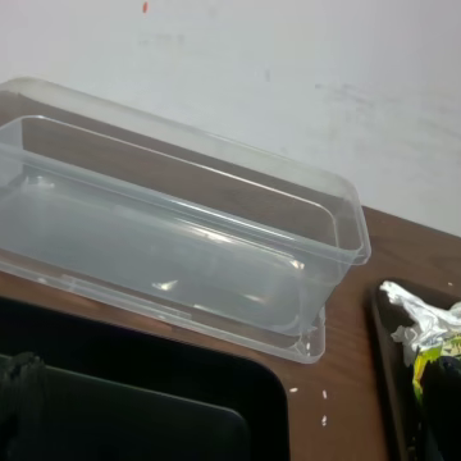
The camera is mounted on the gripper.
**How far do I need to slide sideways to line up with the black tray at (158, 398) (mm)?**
left: 49

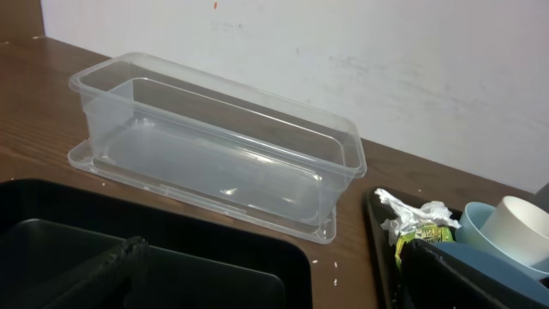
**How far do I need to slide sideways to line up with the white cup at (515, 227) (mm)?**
right: 289

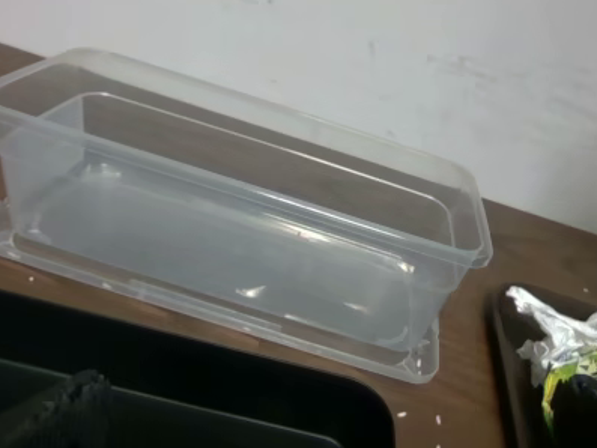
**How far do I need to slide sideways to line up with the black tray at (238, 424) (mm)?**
left: 52

